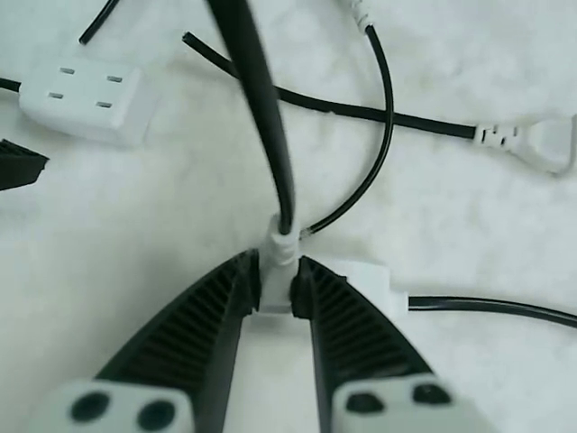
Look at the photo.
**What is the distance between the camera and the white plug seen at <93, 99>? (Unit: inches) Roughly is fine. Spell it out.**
Six inches

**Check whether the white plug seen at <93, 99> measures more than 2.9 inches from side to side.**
Nope

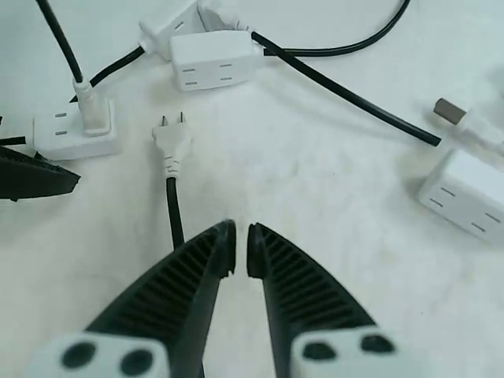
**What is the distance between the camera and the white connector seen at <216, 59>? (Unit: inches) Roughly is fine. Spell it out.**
Eight inches

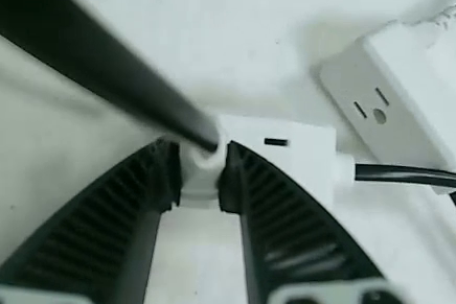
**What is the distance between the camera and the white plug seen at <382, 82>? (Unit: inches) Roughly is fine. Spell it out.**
Six inches

